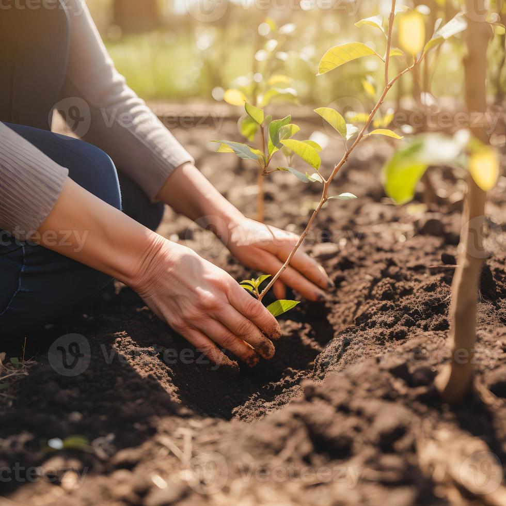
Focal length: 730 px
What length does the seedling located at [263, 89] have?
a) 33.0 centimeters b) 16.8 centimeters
a
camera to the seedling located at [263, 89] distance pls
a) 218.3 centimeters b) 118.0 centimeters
b
